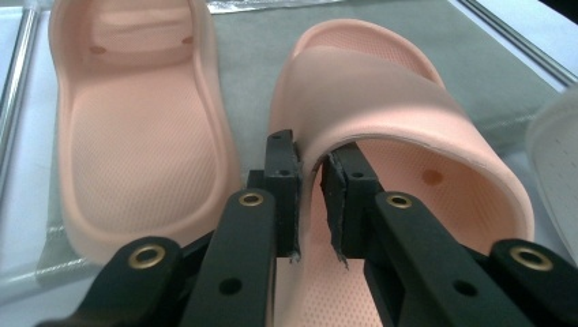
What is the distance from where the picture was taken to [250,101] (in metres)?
0.228

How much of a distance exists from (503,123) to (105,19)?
1.072 ft

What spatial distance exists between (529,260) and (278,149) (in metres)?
0.071

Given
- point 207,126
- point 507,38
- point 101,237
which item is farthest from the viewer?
point 507,38

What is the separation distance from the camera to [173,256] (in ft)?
0.198

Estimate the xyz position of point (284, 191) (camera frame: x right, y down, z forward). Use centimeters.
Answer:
(-0.1, 0.8, 8.3)

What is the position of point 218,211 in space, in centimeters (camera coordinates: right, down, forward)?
(-3.4, 2.3, 14.1)

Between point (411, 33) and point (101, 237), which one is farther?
point (411, 33)

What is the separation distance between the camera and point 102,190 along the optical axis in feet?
0.440

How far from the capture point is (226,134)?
17.1 centimetres

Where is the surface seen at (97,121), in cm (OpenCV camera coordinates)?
(-10.4, -2.3, 15.9)

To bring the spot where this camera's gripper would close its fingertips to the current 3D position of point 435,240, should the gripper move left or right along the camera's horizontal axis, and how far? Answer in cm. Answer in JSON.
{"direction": "right", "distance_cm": 2.6}

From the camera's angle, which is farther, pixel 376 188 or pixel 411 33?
pixel 411 33

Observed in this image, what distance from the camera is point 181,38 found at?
0.763 feet

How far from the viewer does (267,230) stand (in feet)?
0.216

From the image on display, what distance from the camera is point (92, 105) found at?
6.59 inches

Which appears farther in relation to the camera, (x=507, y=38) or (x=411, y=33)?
(x=507, y=38)

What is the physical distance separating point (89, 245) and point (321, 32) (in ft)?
0.548

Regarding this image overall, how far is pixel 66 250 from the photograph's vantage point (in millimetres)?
147

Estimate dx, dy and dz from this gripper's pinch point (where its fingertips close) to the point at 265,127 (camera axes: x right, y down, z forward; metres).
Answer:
(-0.022, -0.022, 0.107)

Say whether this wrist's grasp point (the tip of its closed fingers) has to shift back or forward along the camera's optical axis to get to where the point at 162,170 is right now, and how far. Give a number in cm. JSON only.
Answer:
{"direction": "forward", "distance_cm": 3.3}

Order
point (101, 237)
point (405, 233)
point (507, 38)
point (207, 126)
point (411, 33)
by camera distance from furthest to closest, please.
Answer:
point (507, 38) → point (411, 33) → point (207, 126) → point (101, 237) → point (405, 233)

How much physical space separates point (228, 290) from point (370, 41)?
6.99 inches

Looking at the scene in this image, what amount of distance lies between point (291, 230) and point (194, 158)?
8.4cm

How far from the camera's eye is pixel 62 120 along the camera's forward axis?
15.8 cm

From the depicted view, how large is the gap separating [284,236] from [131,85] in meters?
0.158

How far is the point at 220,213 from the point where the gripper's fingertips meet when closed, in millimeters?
58
